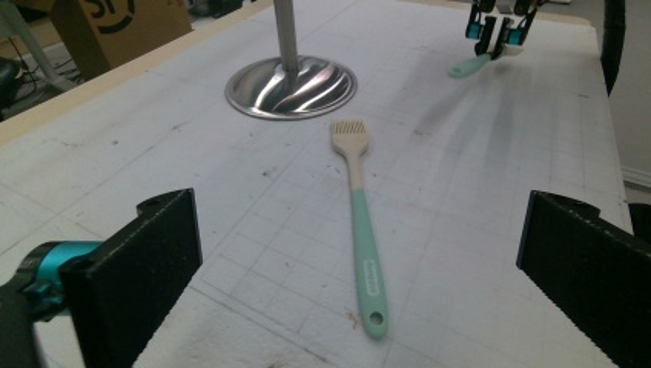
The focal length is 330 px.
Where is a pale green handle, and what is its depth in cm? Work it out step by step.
Pixel: (372, 295)
Edges: (355, 265), (379, 262)
Size in pixels = sqrt((379 - 355)^2 + (265 - 262)^2) = 24 px
True size: about 1.5 cm
Distance from the camera = focal length * true size / size in pixels = 330 * 1.5 / 24 = 20.6 cm
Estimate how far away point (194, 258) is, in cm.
9.3
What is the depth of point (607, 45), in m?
0.425
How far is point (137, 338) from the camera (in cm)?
6.7
